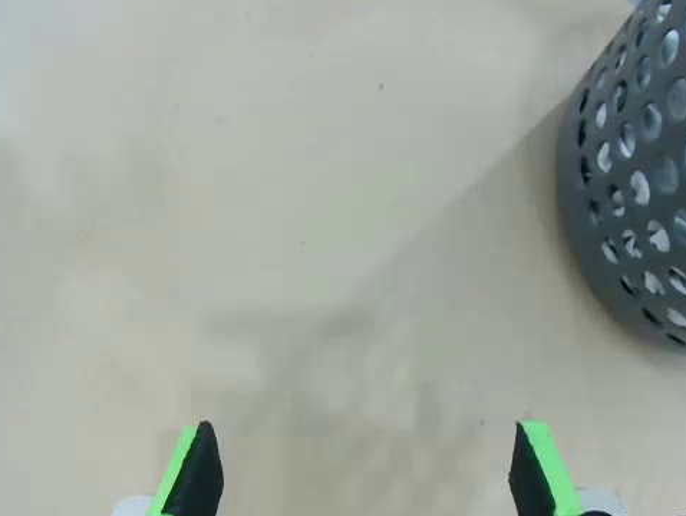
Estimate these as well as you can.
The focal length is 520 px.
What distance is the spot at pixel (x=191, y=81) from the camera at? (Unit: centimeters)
Approx. 26.1 centimeters.

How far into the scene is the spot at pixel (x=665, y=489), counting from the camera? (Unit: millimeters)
Approx. 257 millimeters.

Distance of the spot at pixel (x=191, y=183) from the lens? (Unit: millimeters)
Approx. 252 millimeters.

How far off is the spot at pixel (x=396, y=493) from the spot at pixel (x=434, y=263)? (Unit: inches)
Approx. 4.6 inches.

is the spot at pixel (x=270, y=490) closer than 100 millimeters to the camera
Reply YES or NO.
NO.

